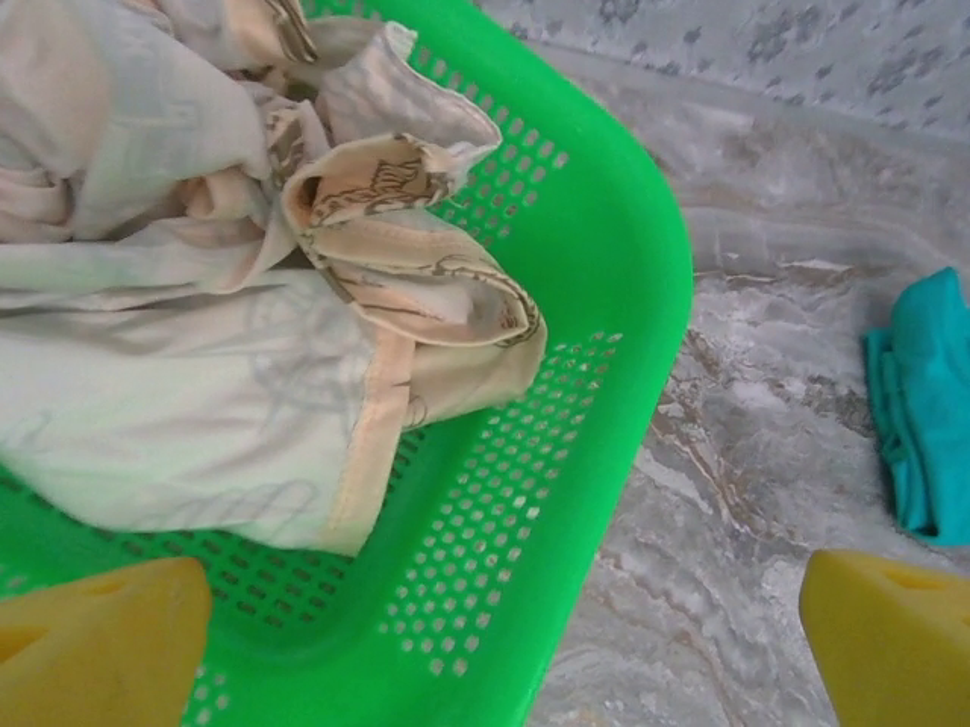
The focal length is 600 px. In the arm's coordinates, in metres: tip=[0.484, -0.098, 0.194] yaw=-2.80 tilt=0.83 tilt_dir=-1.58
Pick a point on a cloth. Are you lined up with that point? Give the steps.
Cloth: pixel (237, 299)
Where the gripper would land if lowered vertically: (356, 569)
Offset right in the picture ≈ -0.056 m
Offset up in the picture ≈ 0.095 m
Picture right, in the arm's axes = (cos(yaw), sin(yaw)) = (cos(-2.80), sin(-2.80)) = (-0.942, -0.335)
Picture up, in the arm's axes = (-sin(yaw), cos(yaw)) = (0.335, -0.942)
Move = offset right · picture right + offset up · picture up = -0.056 · (-0.942, -0.335) + 0.095 · (0.335, -0.942) = (0.085, -0.071) m
Goal = tip + move = (0.484, -0.098) + (0.085, -0.071) = (0.569, -0.169) m
Length of the move = √(0.085² + (-0.071)²) = 0.111 m
Lined up (within 0.02 m)? 0.111 ≥ 0.02, so no
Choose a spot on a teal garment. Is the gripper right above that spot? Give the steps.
Teal garment: pixel (917, 359)
Where the gripper would land if lowered vertically: (356, 569)
Offset right in the picture ≈ 0.316 m
Offset up in the picture ≈ 0.117 m
Picture right, in the arm's axes = (cos(yaw), sin(yaw)) = (cos(-2.80), sin(-2.80)) = (-0.942, -0.335)
Picture up, in the arm's axes = (-sin(yaw), cos(yaw)) = (0.335, -0.942)
Move = offset right · picture right + offset up · picture up = 0.316 · (-0.942, -0.335) + 0.117 · (0.335, -0.942) = (-0.258, -0.216) m
Goal = tip + move = (0.484, -0.098) + (-0.258, -0.216) = (0.226, -0.314) m
Length of the move = √((-0.258)² + (-0.216)²) = 0.336 m
Lined up (within 0.02 m)? 0.336 ≥ 0.02, so no
